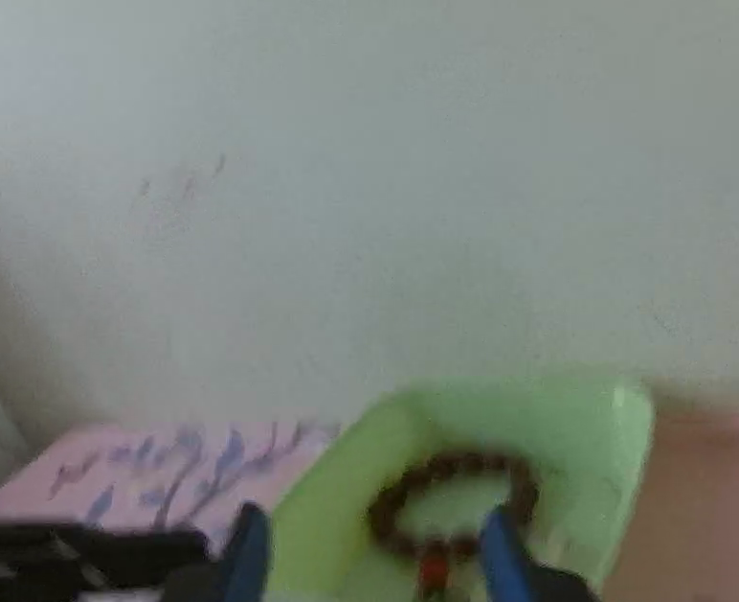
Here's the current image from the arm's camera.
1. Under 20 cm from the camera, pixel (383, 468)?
No
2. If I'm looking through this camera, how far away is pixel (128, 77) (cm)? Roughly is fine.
Around 36 cm
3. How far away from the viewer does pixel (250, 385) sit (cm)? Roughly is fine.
Around 46 cm
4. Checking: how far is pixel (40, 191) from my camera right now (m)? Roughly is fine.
Around 0.47 m
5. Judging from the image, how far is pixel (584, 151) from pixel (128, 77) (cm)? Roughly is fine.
Around 29 cm
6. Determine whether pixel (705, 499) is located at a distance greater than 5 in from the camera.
Yes
